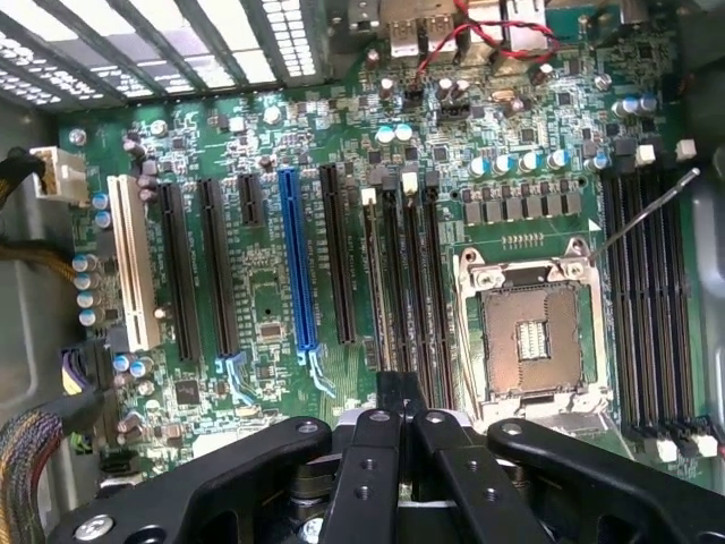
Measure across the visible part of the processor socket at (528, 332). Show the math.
True size ≈ 7.9 cm
Endpoints: (456, 339), (604, 325)
Apparent size = √((604 - 456)² + (339 - 325)²) = 149 px
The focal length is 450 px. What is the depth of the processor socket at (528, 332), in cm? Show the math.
Depth = focal length × true size / apparent size = 450 × 7.9 / 149 = 23.9 cm
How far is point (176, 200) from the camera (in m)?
0.222
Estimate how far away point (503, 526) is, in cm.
7.0
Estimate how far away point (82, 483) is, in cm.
22.5
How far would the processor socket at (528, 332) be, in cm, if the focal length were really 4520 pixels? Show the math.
Depth = focal length × true size / apparent size = 4520 × 7.9 / 149 = 239.7 cm
